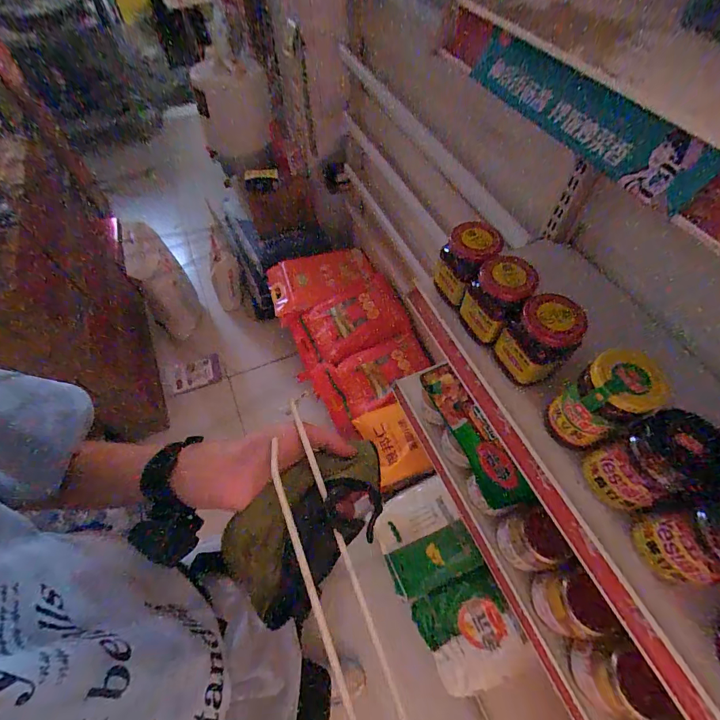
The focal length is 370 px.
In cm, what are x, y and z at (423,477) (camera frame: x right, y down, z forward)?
(20.7, 38.5, 121.4)

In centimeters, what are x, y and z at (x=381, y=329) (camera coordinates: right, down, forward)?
(8.0, -11.5, 141.3)

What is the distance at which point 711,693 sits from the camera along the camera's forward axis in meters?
0.330

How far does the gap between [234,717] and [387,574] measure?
79.6 cm

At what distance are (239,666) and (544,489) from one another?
37.4 centimetres

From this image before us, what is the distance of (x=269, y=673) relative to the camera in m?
0.373

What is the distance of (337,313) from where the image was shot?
149.7cm

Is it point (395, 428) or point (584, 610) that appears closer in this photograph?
point (584, 610)

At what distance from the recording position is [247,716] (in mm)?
340

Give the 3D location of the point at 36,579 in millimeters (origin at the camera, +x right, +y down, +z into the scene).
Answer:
(-214, 145, 245)

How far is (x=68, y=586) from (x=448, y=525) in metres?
0.938

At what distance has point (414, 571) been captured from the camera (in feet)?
3.387

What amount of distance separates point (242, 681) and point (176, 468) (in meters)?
0.213

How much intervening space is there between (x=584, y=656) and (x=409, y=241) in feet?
3.438

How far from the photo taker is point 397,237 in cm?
120.3

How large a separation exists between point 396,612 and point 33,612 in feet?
3.255

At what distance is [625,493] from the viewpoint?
1.217 ft

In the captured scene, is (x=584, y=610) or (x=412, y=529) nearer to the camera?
(x=584, y=610)

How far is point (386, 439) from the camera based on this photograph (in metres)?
1.215

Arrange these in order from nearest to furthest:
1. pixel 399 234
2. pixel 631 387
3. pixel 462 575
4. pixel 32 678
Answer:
1. pixel 32 678
2. pixel 631 387
3. pixel 462 575
4. pixel 399 234

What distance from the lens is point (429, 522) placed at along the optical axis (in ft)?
3.454

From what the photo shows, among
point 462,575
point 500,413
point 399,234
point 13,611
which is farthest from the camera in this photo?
point 399,234

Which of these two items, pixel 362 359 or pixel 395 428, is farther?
pixel 362 359
